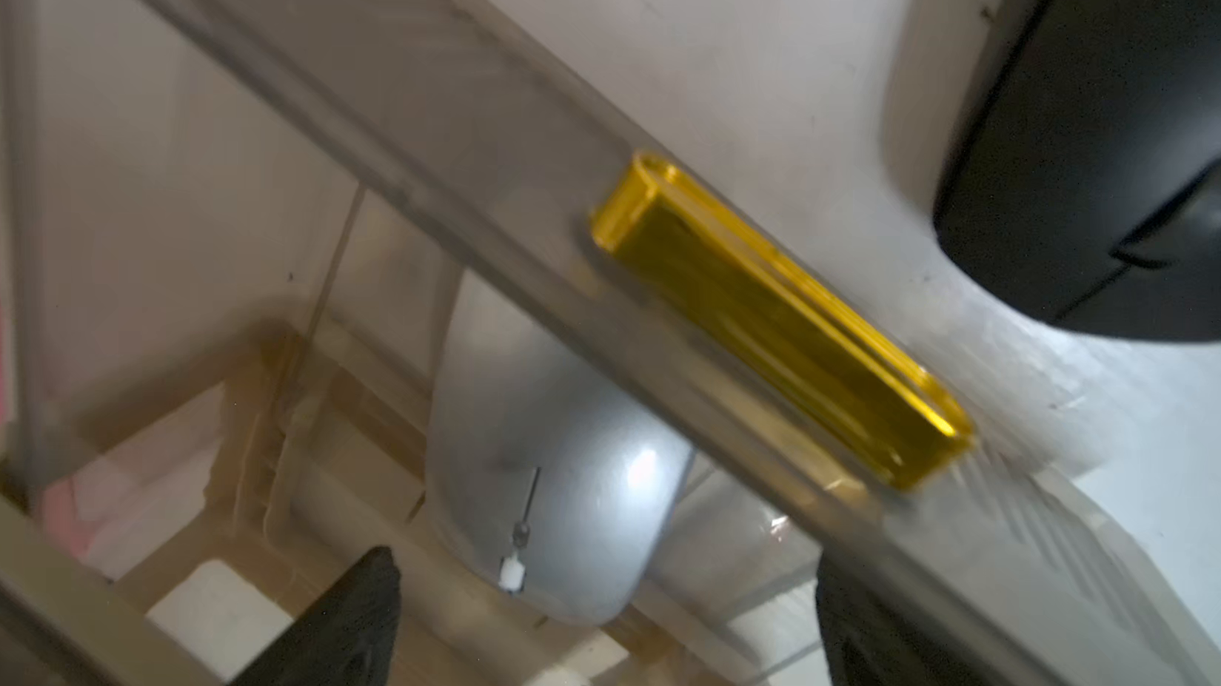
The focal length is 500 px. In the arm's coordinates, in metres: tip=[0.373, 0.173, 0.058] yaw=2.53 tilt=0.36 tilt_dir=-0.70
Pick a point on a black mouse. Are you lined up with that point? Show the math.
Black mouse: pixel (1118, 210)
Spot straight below the gripper: (629, 510)
Offset right in the picture ≈ 0.067 m
Offset up in the picture ≈ 0.066 m
Picture right, in the arm's axes = (cos(yaw), sin(yaw)) = (cos(2.53), sin(2.53)) = (-0.819, 0.574)
Picture up, in the arm's axes = (-sin(yaw), cos(yaw)) = (-0.574, -0.819)
Move = offset right · picture right + offset up · picture up = 0.067 · (-0.819, 0.574) + 0.066 · (-0.574, -0.819) = (-0.093, -0.016) m
Target = tip + move = (0.373, 0.173) + (-0.093, -0.016) = (0.280, 0.157) m
Distance to move = √((-0.093)² + (-0.016)²) = 0.094 m
Lined up (within 0.02 m)? 0.094 ≥ 0.02, so no
